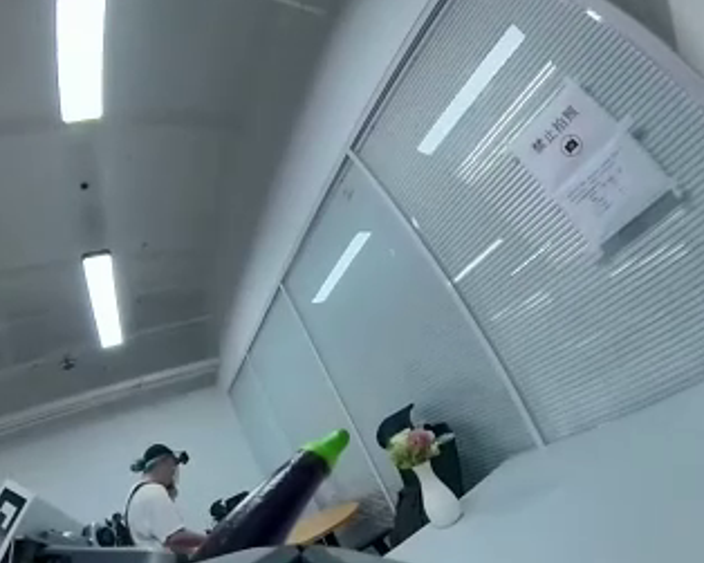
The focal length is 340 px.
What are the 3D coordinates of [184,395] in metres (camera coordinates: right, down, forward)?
(-2.185, 1.409, 3.911)

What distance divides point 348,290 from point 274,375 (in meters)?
1.357

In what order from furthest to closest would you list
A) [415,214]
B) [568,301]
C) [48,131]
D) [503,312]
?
[48,131] > [415,214] > [503,312] > [568,301]

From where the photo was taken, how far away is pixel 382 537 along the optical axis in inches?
57.86

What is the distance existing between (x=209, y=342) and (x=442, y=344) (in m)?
3.548

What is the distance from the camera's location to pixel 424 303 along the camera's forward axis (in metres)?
1.650

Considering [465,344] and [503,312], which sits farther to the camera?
[465,344]

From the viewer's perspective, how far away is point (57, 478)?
258.9 centimetres

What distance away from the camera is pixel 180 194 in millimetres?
3083

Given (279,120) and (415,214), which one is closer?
(415,214)

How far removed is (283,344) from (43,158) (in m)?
2.503

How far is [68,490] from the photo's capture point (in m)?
2.570

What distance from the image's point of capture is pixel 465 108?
1.410m

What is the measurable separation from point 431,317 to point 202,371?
341.1cm

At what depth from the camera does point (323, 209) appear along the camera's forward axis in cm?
218.8

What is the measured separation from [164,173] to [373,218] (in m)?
2.111

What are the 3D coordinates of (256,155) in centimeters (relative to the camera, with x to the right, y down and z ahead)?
(-73.3, -102.9, 271.9)

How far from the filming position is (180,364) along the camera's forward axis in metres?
4.189

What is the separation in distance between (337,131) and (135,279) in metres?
2.828

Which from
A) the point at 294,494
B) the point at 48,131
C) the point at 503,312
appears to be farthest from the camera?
the point at 48,131

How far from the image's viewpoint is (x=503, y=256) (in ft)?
4.407

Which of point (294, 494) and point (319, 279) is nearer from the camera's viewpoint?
point (294, 494)

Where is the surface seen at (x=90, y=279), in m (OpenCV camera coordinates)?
(-1.908, -0.125, 2.145)
